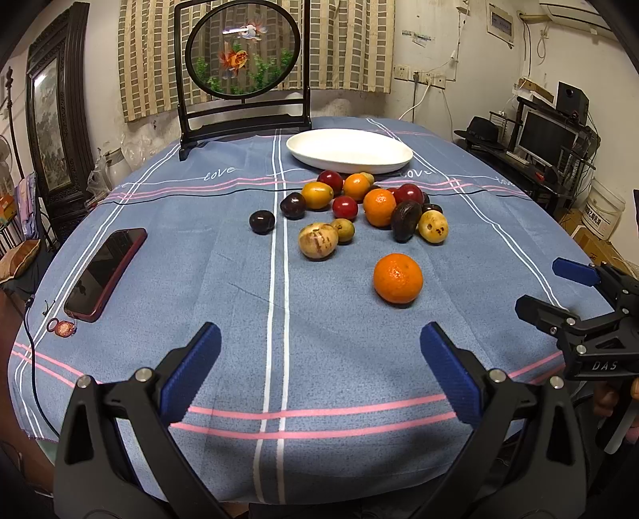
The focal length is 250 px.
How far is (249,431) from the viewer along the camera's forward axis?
113 mm

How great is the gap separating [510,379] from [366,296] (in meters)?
0.157

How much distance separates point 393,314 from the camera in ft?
0.642

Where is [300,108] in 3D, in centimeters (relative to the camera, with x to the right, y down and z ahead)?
(-9.8, -76.9, 114.0)

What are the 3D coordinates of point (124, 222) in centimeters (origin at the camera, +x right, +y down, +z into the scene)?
(-31.9, -5.1, 30.5)

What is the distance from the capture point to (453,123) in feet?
3.993

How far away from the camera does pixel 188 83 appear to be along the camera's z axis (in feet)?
2.802

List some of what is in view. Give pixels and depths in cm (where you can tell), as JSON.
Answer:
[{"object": "empty white plate", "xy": [350, 151], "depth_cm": 50.4}, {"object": "red phone", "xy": [106, 274]}, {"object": "black stand", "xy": [244, 80], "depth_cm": 50.0}]

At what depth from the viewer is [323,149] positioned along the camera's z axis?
504 millimetres

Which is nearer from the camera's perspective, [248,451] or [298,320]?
[248,451]

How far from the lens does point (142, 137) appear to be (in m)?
0.998

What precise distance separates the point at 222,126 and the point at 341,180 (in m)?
0.442

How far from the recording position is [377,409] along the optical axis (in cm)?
12.2

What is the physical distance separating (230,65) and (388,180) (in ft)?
1.649

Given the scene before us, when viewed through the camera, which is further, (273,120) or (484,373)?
(273,120)

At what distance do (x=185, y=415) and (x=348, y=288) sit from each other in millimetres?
170

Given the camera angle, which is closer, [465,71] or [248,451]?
[248,451]

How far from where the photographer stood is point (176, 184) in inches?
15.37
